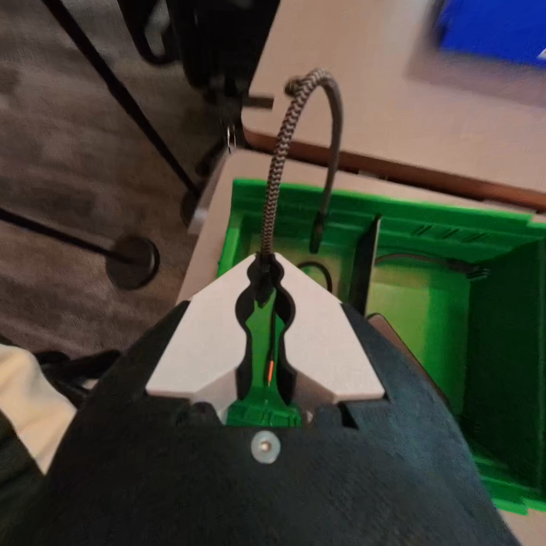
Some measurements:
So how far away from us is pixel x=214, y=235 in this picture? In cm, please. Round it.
32 cm

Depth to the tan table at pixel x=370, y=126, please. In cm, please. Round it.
33 cm

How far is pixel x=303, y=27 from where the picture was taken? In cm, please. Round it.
36 cm

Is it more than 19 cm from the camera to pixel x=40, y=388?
yes

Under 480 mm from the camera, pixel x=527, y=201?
yes

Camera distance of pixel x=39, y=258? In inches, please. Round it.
45 in

